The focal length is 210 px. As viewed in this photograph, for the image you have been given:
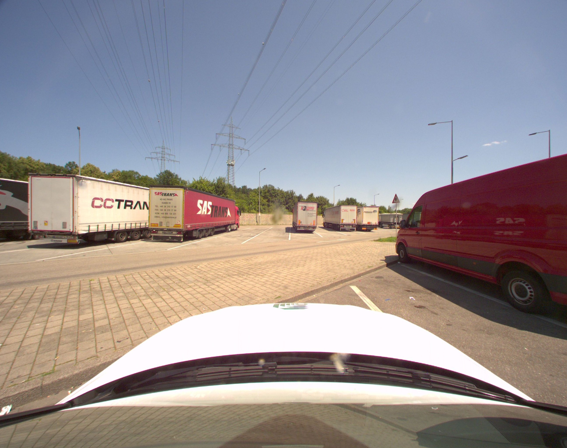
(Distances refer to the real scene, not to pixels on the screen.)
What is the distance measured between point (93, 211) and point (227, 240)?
8.35 meters

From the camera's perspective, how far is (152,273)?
5.77m

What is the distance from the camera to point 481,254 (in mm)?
4417

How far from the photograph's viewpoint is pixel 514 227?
12.3ft

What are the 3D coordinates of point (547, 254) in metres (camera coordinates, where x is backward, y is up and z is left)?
(-3.21, -0.48, -3.94)

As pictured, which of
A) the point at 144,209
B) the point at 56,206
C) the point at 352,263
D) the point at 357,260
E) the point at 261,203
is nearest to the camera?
the point at 352,263

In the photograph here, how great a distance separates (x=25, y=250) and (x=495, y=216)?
757 inches

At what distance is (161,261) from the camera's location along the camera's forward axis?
8202 millimetres

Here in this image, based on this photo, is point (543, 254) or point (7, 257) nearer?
point (543, 254)

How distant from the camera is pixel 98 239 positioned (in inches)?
509

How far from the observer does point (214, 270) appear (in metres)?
6.08

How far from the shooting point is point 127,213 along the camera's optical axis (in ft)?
49.0

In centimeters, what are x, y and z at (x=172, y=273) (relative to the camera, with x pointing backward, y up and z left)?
(-576, -137, 312)

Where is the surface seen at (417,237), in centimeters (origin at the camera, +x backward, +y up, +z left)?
(-697, -48, -426)

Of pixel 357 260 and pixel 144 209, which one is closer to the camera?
pixel 357 260

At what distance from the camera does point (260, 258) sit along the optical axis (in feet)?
26.6

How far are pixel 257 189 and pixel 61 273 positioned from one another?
49524 millimetres

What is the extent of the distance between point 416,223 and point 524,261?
410cm

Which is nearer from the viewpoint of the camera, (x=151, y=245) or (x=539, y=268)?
(x=539, y=268)

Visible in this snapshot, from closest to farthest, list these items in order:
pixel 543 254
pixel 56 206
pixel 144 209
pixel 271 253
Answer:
pixel 543 254, pixel 271 253, pixel 56 206, pixel 144 209

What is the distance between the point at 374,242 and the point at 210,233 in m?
14.5

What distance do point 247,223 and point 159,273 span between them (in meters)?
41.3

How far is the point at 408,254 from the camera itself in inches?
299
